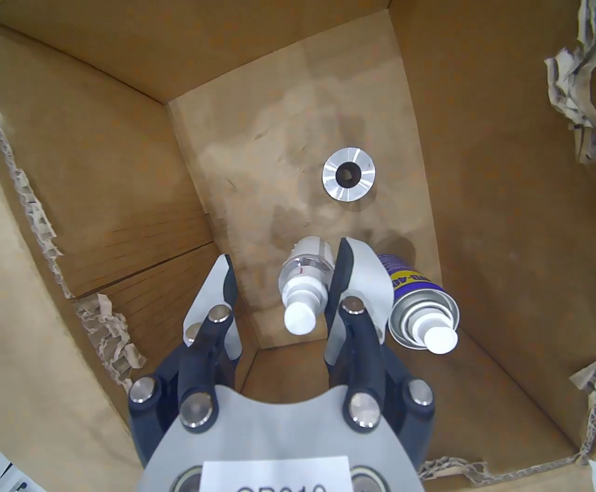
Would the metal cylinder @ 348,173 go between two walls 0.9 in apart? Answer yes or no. No
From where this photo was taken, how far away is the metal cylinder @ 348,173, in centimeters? 17.3 cm
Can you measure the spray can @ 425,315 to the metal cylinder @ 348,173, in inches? 4.3 in
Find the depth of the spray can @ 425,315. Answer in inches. 5.1 in
